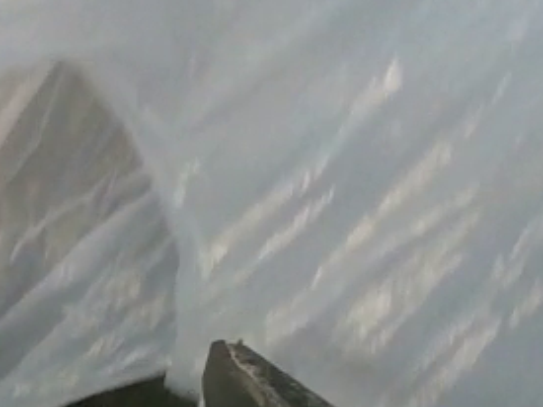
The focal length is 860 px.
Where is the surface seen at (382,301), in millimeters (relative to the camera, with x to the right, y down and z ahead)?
(27, 26, 233)

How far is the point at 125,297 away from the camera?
0.826ft

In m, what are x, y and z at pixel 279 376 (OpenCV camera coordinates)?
(0.001, 0.025, 0.127)

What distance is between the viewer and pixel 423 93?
0.764ft

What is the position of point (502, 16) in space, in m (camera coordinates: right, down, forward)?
(0.053, -0.044, 0.228)

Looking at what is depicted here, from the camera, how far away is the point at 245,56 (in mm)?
245

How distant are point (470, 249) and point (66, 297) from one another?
11.0 cm

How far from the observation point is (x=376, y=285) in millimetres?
234

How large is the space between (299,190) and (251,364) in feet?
0.370

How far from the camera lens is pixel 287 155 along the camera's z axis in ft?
0.799

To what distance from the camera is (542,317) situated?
0.220 meters

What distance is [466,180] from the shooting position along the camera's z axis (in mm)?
228

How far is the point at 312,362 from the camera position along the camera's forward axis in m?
0.241

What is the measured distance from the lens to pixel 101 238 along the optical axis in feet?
0.825

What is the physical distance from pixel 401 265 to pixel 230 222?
4.8 cm
